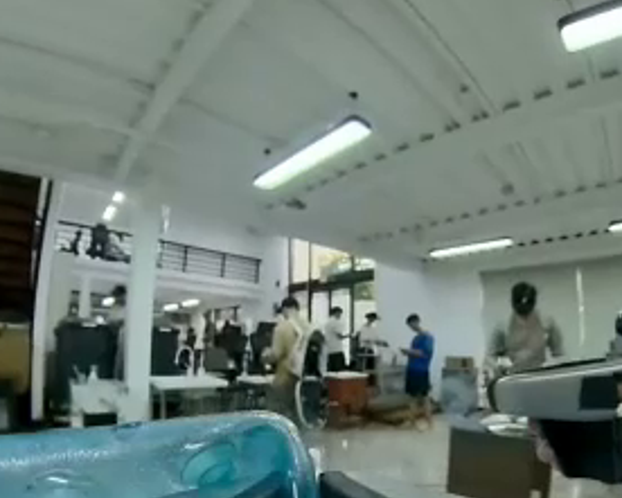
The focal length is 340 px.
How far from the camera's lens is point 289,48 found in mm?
1975

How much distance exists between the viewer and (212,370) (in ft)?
13.51

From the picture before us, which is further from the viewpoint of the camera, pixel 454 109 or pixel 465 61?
pixel 454 109

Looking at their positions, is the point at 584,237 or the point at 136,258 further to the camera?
the point at 584,237

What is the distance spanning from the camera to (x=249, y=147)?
3033mm

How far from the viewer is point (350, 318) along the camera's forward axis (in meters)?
5.77

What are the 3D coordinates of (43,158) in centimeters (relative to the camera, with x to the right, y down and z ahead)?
(-250.2, -94.5, 273.9)

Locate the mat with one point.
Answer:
(16, 490)

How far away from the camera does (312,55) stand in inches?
79.90

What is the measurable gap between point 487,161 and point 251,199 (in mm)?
2602

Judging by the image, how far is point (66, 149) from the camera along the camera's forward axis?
2.80 meters

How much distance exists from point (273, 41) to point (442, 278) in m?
5.17

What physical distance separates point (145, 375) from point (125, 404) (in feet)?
1.76

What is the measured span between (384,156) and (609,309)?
4.46 metres

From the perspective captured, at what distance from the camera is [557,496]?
6.221ft

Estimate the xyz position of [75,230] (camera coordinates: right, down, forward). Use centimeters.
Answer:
(-567.5, -60.1, 731.2)

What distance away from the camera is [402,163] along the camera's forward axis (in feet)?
9.78

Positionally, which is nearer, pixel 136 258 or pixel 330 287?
pixel 136 258
